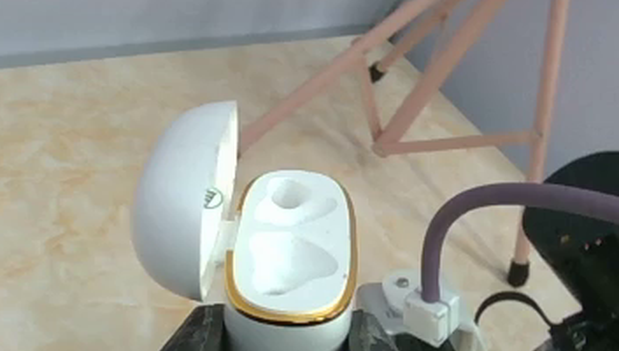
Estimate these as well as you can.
range to the charging case at (288, 339)	121 mm
estimated depth of the point at (318, 18)	954 mm
line length the point at (405, 222) to the charging case at (288, 339)	613 mm
the point at (574, 183)-the point at (100, 100) closer to camera	the point at (574, 183)
foreground pick, the point at (400, 313) vs the point at (362, 199)	the point at (400, 313)
